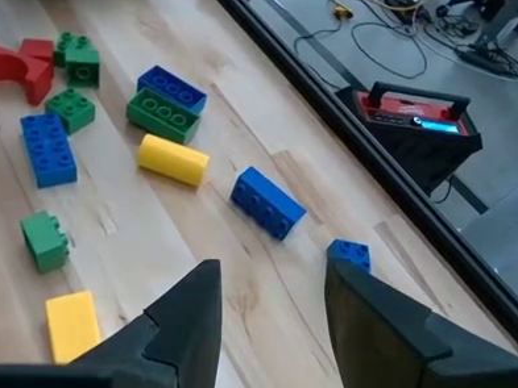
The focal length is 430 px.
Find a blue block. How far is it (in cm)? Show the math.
Pixel: (257, 196)
Opposite edges: (238, 179), (292, 225)
Size in the image = sqrt((292 - 238)**2 + (225 - 179)**2) = 71 px
True size ~ 6.2 cm
Distance = focal length * true size / size in the image = 430 * 6.2 / 71 = 37.5 cm
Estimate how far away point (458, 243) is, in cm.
42.1
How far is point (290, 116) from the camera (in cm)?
48.8
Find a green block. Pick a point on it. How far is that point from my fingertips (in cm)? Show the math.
Where the fingertips would meet: pixel (271, 279), depth ~ 10.9 cm
Green block: pixel (158, 116), depth ~ 41.0 cm
Forward = object depth - fingertip depth = 41.0 - 10.9 = 30.1 cm
Right of the fingertips ~ -7.8 cm
Down from the fingertips ~ -10.5 cm
Total distance = sqrt(forward**2 + right**2 + down**2) = sqrt(30.1**2 + (-7.8)**2 + (-10.5)**2) = 32.8 cm
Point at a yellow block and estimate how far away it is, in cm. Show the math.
Pixel: (169, 158)
Opposite edges: (140, 148), (205, 172)
Size in the image = sqrt((205 - 140)**2 + (172 - 148)**2) = 69 px
True size ~ 6.0 cm
Distance = focal length * true size / size in the image = 430 * 6.0 / 69 = 37.4 cm
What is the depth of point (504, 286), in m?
0.40
